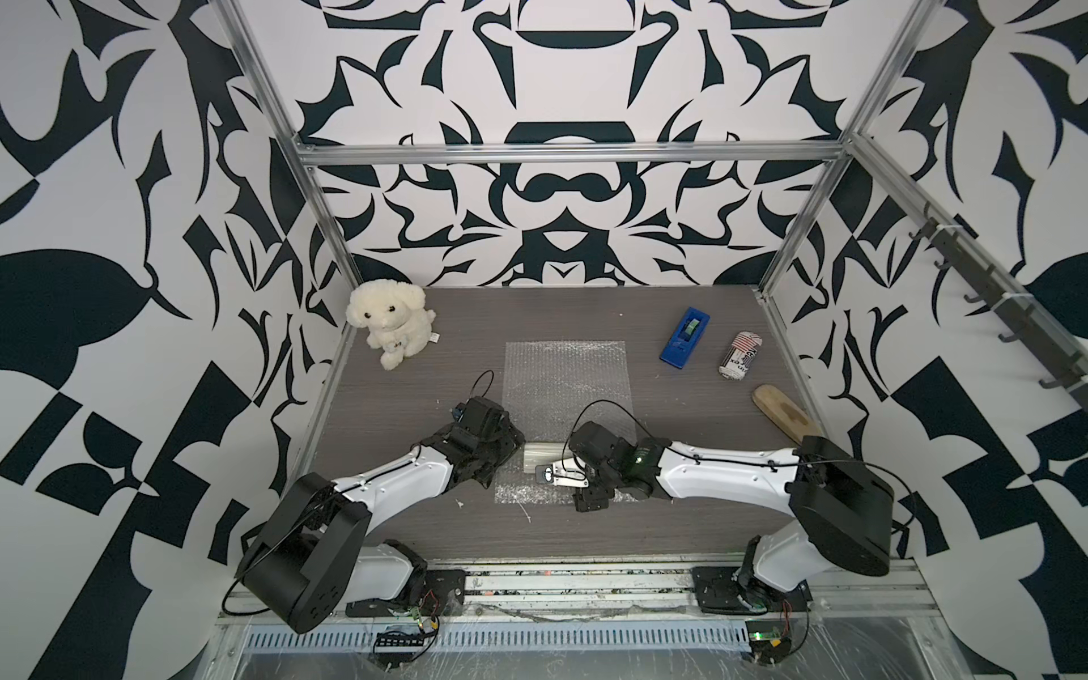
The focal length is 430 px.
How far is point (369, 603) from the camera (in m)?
0.742
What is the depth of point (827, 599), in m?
0.746
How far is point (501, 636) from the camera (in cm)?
71.9
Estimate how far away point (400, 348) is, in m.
1.032
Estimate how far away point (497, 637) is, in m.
0.718
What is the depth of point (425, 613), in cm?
68.5
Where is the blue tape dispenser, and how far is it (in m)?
(685, 338), 1.055 m
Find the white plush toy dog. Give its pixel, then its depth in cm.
(395, 315), 94.4 cm
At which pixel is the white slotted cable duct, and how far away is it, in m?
(672, 635), 0.722 m
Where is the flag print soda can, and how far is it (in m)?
(736, 361), 1.029 m
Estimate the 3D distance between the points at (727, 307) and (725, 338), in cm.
15.8
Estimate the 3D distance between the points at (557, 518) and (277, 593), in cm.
52.2
